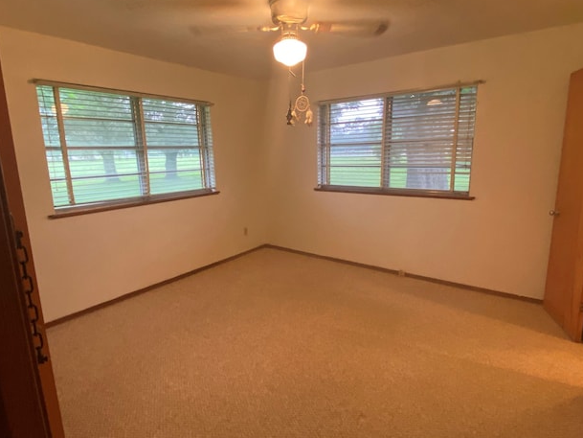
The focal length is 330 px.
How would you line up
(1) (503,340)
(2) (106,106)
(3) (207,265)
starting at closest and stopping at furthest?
(1) (503,340) < (2) (106,106) < (3) (207,265)

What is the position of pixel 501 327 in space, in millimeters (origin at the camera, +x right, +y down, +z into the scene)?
(1710, 883, 2726)

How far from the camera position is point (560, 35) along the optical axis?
8.78 feet

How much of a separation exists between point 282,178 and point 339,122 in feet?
3.70

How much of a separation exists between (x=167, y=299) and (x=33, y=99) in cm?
207

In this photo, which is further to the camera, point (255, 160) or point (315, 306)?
point (255, 160)

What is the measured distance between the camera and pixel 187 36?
2682 millimetres

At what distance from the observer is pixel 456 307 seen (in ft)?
10.1

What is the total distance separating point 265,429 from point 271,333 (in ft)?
3.12

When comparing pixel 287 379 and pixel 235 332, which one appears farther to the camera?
pixel 235 332

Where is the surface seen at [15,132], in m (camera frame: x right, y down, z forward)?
(-2.12, -0.66, 2.50)

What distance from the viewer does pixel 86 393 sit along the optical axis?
2.04 meters

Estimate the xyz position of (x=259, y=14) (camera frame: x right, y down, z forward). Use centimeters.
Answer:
(-22, -143, 230)

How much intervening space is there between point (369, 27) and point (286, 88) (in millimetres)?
1958

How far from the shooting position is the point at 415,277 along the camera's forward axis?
376 centimetres

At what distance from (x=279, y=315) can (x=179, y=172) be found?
204 centimetres

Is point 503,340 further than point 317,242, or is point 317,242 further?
point 317,242

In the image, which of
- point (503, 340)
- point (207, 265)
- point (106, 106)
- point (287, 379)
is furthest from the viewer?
point (207, 265)

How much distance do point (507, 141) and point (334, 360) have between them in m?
2.47

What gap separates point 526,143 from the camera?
2928 millimetres

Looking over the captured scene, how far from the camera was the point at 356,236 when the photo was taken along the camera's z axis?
4.13 metres

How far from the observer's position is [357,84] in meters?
3.76

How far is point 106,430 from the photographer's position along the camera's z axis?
69.7 inches
